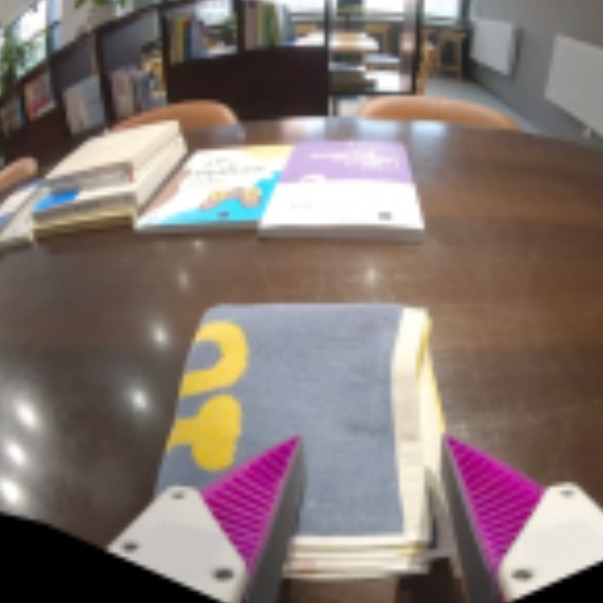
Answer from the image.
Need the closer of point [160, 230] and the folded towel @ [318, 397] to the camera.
folded towel @ [318, 397]

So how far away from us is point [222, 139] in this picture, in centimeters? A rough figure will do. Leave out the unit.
68

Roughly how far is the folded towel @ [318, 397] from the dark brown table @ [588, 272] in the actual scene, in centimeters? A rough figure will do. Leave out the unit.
36

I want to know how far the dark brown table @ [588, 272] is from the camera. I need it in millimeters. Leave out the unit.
330

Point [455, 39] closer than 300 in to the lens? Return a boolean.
True

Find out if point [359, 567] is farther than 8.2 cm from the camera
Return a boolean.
True

